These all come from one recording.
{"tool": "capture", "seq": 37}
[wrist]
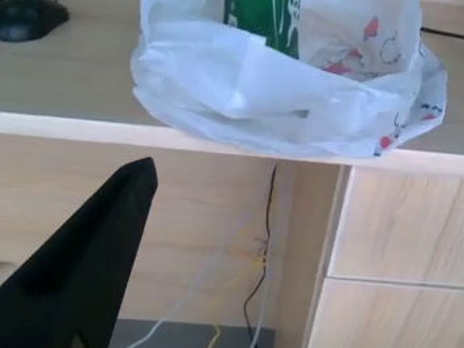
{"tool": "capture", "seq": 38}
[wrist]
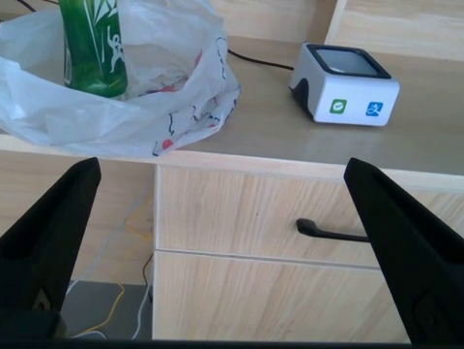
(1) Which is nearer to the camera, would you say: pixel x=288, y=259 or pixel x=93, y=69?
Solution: pixel x=93, y=69
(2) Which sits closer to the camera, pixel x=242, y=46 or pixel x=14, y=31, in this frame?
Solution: pixel x=14, y=31
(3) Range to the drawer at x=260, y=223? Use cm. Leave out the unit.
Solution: 38.1
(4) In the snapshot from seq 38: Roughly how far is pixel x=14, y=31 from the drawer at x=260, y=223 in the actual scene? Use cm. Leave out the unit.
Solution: 33.3
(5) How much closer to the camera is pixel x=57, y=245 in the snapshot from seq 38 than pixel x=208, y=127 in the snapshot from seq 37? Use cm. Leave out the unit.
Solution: 20.7
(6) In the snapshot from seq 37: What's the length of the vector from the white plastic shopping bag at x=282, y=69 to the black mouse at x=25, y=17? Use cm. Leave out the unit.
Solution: 33.4
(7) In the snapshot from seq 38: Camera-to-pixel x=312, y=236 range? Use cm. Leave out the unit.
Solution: 37.5
